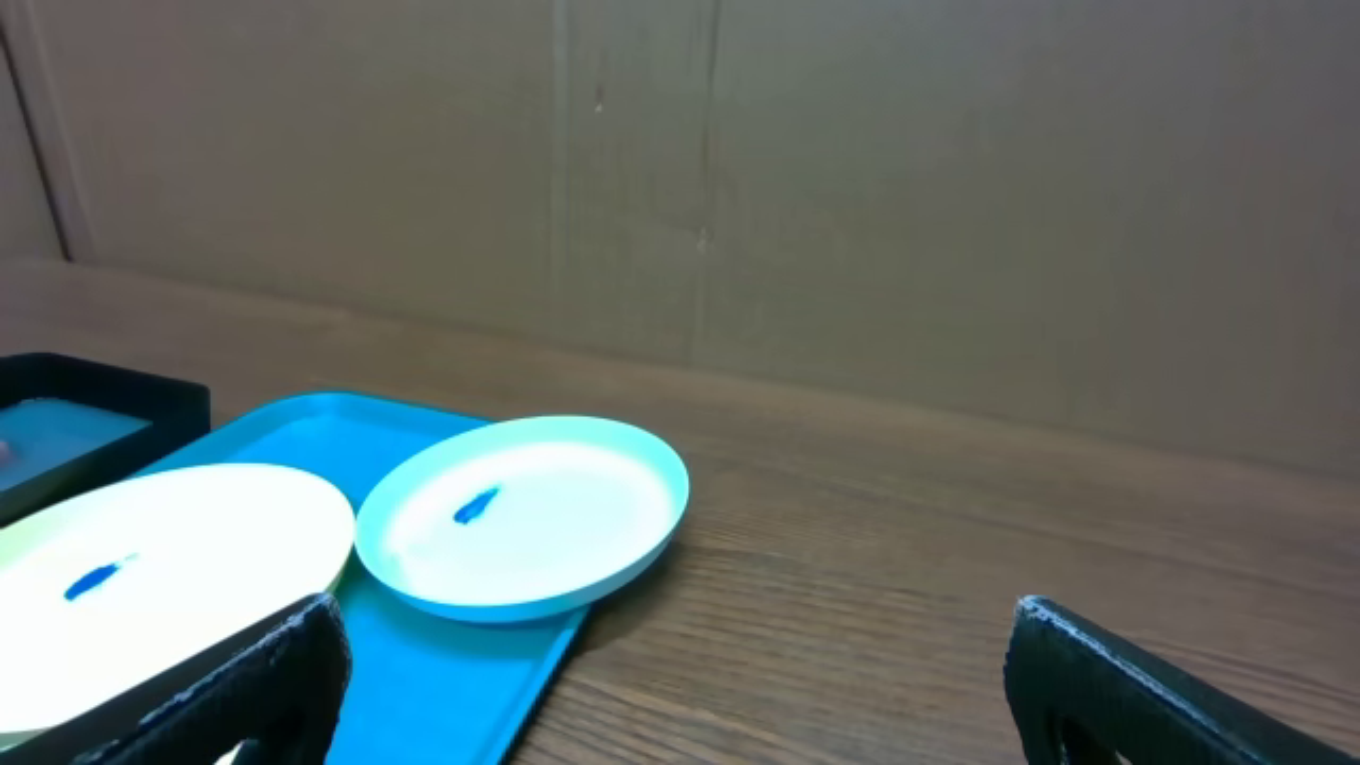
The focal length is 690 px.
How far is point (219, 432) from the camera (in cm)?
46.3
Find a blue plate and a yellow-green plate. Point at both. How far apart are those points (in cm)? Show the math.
Blue plate: pixel (525, 517), depth: about 41.3 cm
Yellow-green plate: pixel (149, 557), depth: about 36.8 cm
Difference in the image plane: about 19.4 cm
Depth difference = 41.3 - 36.8 = 4.5 cm
Total distance = sqrt(difference in the image plane^2 + depth difference^2) = sqrt(19.4^2 + 4.5^2) = 19.9 cm
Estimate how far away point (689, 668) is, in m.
0.328
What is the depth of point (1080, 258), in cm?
52.3
